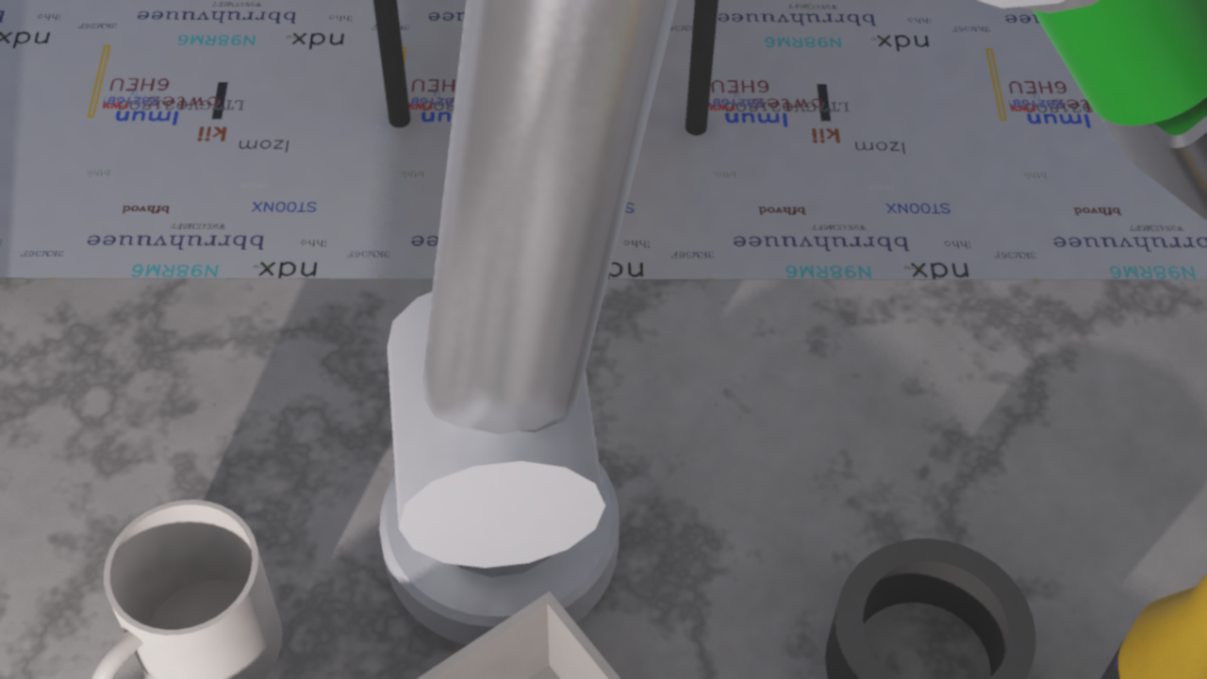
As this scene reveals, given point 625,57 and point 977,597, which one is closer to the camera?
point 625,57

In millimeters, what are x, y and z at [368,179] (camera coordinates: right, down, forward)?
(-293, -199, 2091)

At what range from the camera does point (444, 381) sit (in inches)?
30.63

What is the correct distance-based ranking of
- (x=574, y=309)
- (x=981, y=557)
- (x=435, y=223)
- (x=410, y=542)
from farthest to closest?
(x=435, y=223) > (x=981, y=557) > (x=410, y=542) > (x=574, y=309)

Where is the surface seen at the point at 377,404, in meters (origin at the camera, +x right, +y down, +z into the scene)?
(-0.136, 0.039, 1.010)

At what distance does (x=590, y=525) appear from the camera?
2.751ft

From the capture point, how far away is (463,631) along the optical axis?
0.900m

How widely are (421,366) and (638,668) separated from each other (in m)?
0.216

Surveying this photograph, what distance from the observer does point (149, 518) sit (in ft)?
2.840

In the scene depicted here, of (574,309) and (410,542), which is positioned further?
(410,542)

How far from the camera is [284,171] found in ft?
6.881

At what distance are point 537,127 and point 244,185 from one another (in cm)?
151.8

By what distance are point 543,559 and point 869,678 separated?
18.4 cm

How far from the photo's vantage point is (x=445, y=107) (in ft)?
7.105

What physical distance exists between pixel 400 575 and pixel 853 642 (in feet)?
0.800

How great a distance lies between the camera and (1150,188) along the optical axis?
2099mm

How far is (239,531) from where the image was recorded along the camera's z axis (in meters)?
0.872

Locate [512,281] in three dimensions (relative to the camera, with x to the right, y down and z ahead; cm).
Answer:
(-3.8, -2.4, 70.1)

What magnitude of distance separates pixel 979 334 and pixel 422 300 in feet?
1.255

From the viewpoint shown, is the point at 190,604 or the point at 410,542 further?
the point at 190,604

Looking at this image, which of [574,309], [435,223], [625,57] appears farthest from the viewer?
[435,223]

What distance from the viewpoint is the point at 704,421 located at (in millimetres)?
1006

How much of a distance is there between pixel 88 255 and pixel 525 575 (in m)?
1.272
